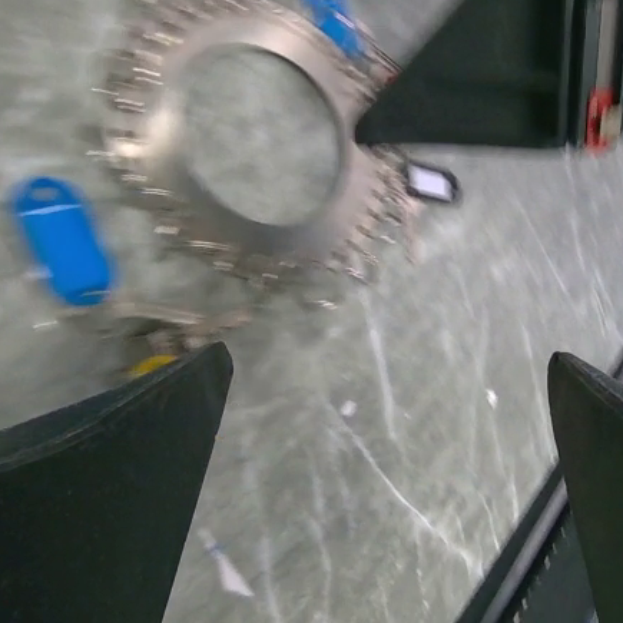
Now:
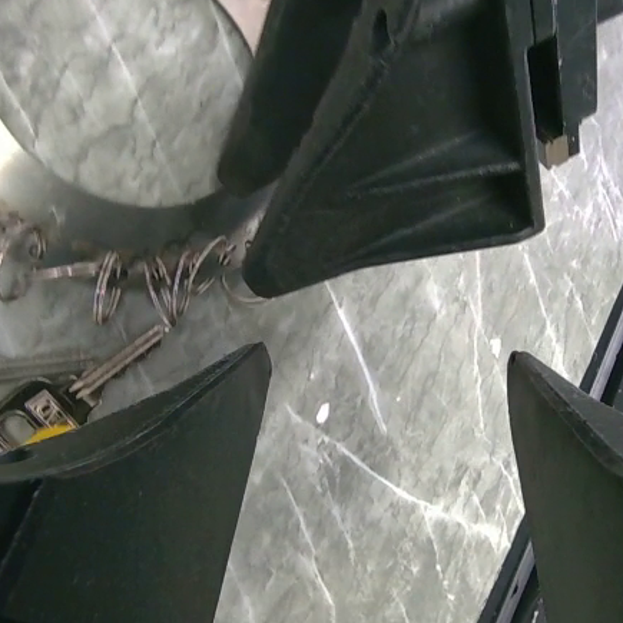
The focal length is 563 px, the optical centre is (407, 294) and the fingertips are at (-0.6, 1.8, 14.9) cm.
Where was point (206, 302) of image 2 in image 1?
[283, 299]
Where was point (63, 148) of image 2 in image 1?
[211, 171]
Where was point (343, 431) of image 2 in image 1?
[361, 428]
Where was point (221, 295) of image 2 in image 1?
[294, 296]
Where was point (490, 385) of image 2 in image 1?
[482, 427]
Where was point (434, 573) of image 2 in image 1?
[414, 576]
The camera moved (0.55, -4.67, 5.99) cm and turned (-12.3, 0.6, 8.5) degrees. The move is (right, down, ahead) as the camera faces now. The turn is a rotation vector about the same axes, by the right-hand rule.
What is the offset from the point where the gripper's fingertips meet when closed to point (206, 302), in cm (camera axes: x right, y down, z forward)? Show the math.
Match in image 1: (283, 299)
Lens distortion: small
Corrected for the turn = (283, 299) rotated by (12.3, -0.6, -8.5) degrees = (268, 196)
Parallax in y = 196 - 302 = -106 px
Pixels from centre = 196 - 294 = -98 px
Depth = (focal length * move down - pixels from centre * move ahead) / parallax = (563 * (-4.67) - (-98) * 5.99) / (-106) = (-2629.21 - (-587.02)) / (-106) = -2042.19 / (-106) = 19.3 cm
Right of the camera = (x - centre x) * depth / focal length = (206 - 407) * 19.3 / 563 = -6.9 cm
Down from the camera = (y - centre y) * depth / focal length = (302 - 294) * 19.3 / 563 = 0.3 cm
From the fingertips = (right, down, depth) - fingertips = (-6.9, 0.3, 19.3) - (-0.6, 1.8, 14.9) = (-6.3, -1.5, 4.4) cm
Would closing now pinch that exact spot? no
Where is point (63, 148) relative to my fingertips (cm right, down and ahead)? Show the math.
Match in image 1: (211, 171)
Lens distortion: small
Corrected for the turn = (211, 171) rotated by (12.3, -0.6, -8.5) degrees = (164, 70)
Parallax in x = 164 - 63 = 101 px
Pixels from centre = 164 - 407 = -243 px
Depth = (focal length * move right - pixels from centre * move ahead) / parallax = (563 * 0.55 - (-243) * 5.99) / 101 = (309.65 - (-1455.57)) / 101 = 1765.22 / 101 = 17.5 cm
Right of the camera = (x - centre x) * depth / focal length = (63 - 407) * 17.5 / 563 = -10.7 cm
Down from the camera = (y - centre y) * depth / focal length = (148 - 294) * 17.5 / 563 = -4.5 cm
From the fingertips = (right, down, depth) - fingertips = (-10.7, -4.5, 17.5) - (-0.6, 1.8, 14.9) = (-10.1, -6.3, 2.6) cm
Would closing now pinch that exact spot? no
